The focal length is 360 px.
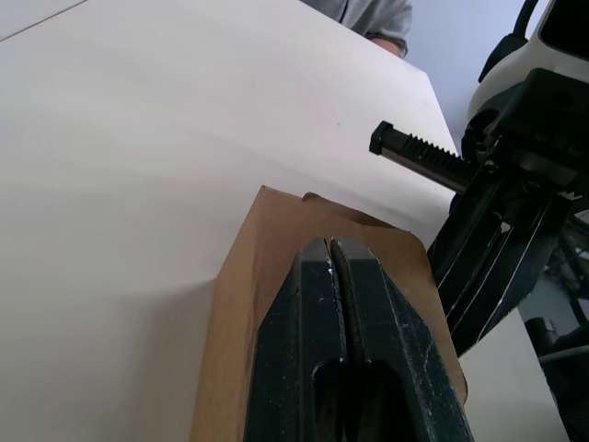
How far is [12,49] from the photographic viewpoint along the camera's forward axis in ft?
0.651

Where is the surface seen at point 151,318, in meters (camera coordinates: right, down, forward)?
(-0.053, 0.036, 0.133)

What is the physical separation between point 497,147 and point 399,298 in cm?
8.6

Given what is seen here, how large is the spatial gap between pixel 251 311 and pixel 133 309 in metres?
0.064

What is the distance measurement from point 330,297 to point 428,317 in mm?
46

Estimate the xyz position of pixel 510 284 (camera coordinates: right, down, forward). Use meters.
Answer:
(0.066, 0.020, 0.109)

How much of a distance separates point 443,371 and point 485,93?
132 mm

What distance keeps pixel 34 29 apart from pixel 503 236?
0.908 feet

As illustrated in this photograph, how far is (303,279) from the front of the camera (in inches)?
2.71

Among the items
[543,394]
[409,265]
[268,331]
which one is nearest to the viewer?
[268,331]

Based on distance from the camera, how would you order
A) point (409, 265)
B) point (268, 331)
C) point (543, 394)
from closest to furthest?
point (268, 331) → point (409, 265) → point (543, 394)

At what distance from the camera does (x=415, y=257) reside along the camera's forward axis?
112mm

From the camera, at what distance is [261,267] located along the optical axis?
0.098 metres

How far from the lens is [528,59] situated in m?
0.127

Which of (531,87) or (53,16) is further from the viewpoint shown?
(53,16)

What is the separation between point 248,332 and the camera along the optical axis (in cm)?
8.8

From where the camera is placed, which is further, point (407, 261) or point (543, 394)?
point (543, 394)

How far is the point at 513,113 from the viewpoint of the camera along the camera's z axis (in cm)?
11.7

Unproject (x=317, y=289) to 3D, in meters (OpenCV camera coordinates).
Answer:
(0.004, 0.013, 0.067)

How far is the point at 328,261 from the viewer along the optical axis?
74 millimetres

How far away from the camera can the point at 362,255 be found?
2.96 inches

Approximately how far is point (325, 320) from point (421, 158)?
111mm

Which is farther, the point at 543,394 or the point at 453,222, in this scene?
the point at 543,394
